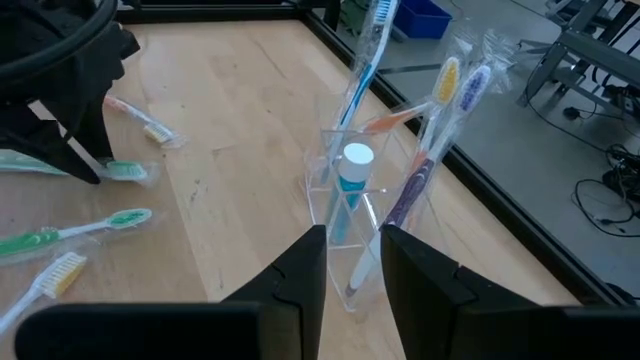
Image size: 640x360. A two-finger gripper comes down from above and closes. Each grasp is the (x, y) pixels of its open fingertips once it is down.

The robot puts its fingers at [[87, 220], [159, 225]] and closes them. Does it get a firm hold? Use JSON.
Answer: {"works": false, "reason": "slips"}

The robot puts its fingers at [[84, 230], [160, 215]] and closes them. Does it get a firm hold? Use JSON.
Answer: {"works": false, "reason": "slips"}

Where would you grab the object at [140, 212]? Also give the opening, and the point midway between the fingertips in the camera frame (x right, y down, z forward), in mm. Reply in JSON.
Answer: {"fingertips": [[120, 241], [128, 205]], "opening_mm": 36, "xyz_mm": [-162, 34, 264]}

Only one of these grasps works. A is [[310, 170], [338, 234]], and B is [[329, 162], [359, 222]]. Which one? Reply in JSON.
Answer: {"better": "B", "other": "slips"}

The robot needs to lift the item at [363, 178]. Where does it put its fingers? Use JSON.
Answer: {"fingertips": [[330, 164], [370, 212]]}

